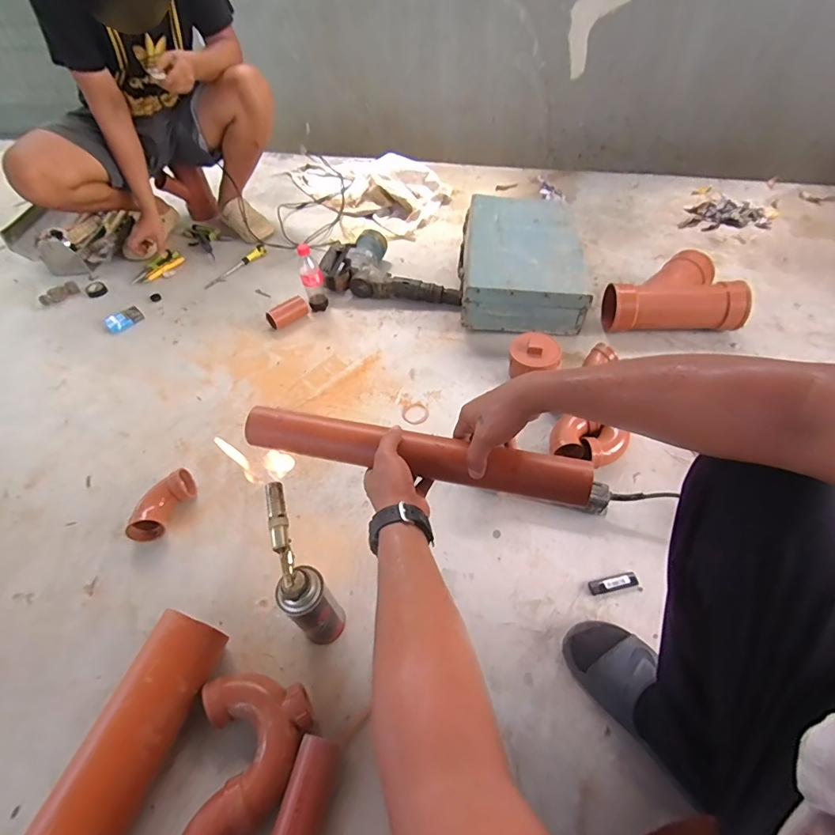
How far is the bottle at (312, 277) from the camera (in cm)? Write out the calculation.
Edges: (300, 243), (323, 311)
True size ≈ 19.5 cm
Apparent size = √((323 - 300)² + (311 - 243)²) = 72 px
Focal length ≈ 450 px
Distance from the camera = focal length × true size / apparent size = 450 × 19.5 / 72 = 121.9 cm
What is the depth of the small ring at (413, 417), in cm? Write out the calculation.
Edges: (401, 413), (429, 413)
True size ≈ 6.4 cm
Apparent size = 429 - 401 = 28 px
Distance from the camera = focal length × true size / apparent size = 450 × 6.4 / 28 = 102.9 cm
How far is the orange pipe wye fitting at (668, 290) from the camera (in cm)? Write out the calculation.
Edges: (602, 296), (752, 295)
True size ≈ 36.7 cm
Apparent size = √((752 - 602)² + (296 - 295)²) = 150 px
Distance from the camera = focal length × true size / apparent size = 450 × 36.7 / 150 = 110.1 cm
